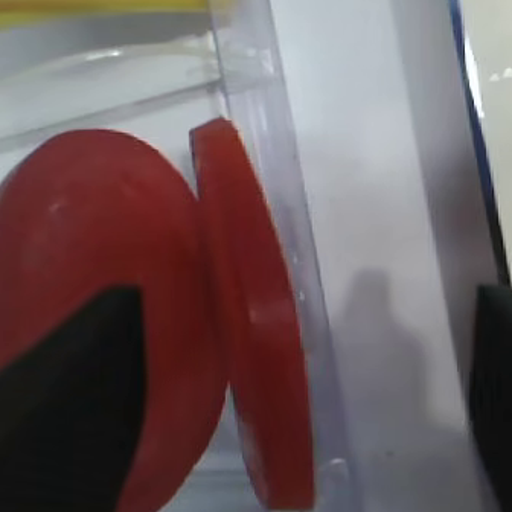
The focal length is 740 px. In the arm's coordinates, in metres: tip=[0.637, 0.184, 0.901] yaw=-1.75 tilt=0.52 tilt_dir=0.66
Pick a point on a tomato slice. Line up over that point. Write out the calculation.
Tomato slice: pixel (252, 285)
Spot straight below the gripper: (421, 266)
Gap right in the picture: about -0.012 m
Gap up in the picture: about 0.008 m, ignoring height (the point only appears below the landing spot because of the viewpoint)
Picture right, in the arm's axes = (cos(yaw), sin(yaw)) = (cos(-1.75), sin(-1.75)) = (-0.178, -0.984)
Picture up, in the arm's axes = (-sin(yaw), cos(yaw)) = (0.984, -0.178)
Move = gap right * picture right + gap up * picture up = -0.012 * (-0.178, -0.984) + 0.008 * (0.984, -0.178) = (0.010, 0.010) m
Goal = tip + move = (0.637, 0.184) + (0.010, 0.010) = (0.647, 0.194) m
Distance to move = sqrt(0.010^2 + 0.010^2) = 0.014 m
Already lined up (within 0.02 m)? 0.014 < 0.02, so yes
